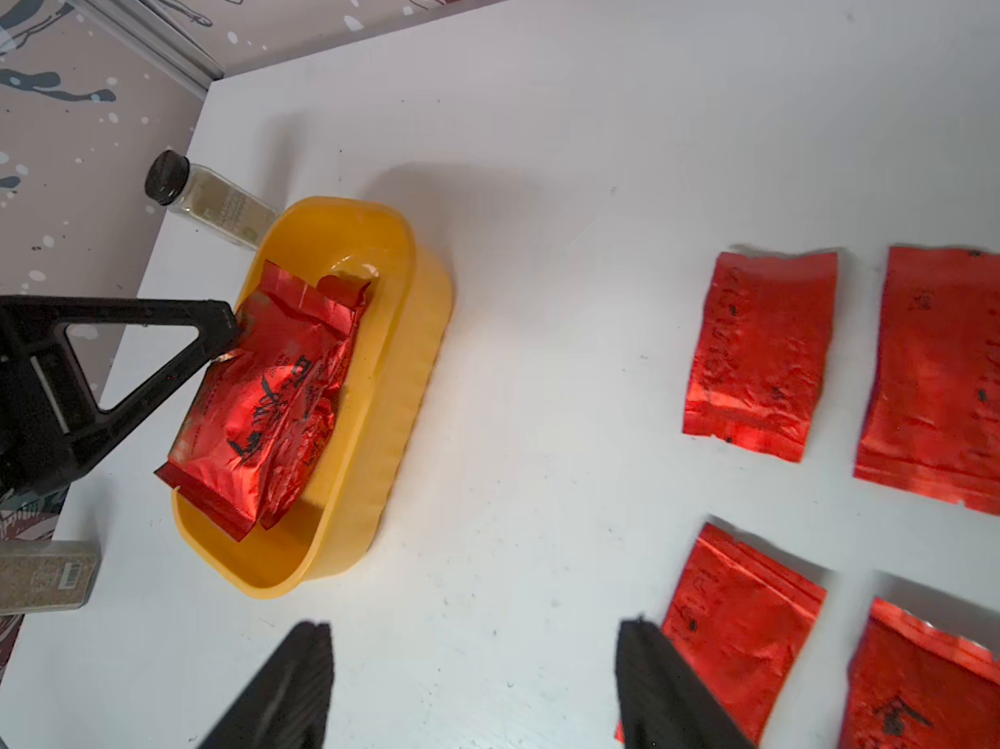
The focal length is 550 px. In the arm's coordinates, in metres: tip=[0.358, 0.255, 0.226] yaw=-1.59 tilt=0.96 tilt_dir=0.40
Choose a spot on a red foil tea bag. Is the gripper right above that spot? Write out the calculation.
Red foil tea bag: pixel (961, 299)
Where the gripper would land: (684, 601)
Offset right in the picture ~ 0.130 m
Offset up in the picture ~ 0.116 m
Picture right, in the arm's axes = (cos(yaw), sin(yaw)) = (cos(-1.59), sin(-1.59)) = (-0.019, -1.000)
Picture up, in the arm's axes = (-sin(yaw), cos(yaw)) = (1.000, -0.019)
Move = offset right * picture right + offset up * picture up = 0.130 * (-0.019, -1.000) + 0.116 * (1.000, -0.019) = (0.114, -0.132) m
Goal = tip + move = (0.358, 0.255) + (0.114, -0.132) = (0.472, 0.123) m
Length of the move = sqrt(0.114**2 + (-0.132)**2) = 0.174 m
Lined up (within 0.02 m)? 0.174 >= 0.02, so no
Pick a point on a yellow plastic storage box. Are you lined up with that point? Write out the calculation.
Yellow plastic storage box: pixel (333, 235)
Where the gripper would land: (684, 601)
Offset right in the picture ~ -0.233 m
Offset up in the picture ~ 0.244 m
Picture right, in the arm's axes = (cos(yaw), sin(yaw)) = (cos(-1.59), sin(-1.59)) = (-0.019, -1.000)
Picture up, in the arm's axes = (-sin(yaw), cos(yaw)) = (1.000, -0.019)
Move = offset right * picture right + offset up * picture up = -0.233 * (-0.019, -1.000) + 0.244 * (1.000, -0.019) = (0.248, 0.228) m
Goal = tip + move = (0.358, 0.255) + (0.248, 0.228) = (0.606, 0.483) m
Length of the move = sqrt(0.248**2 + 0.228**2) = 0.337 m
Lined up (within 0.02 m)? 0.337 >= 0.02, so no
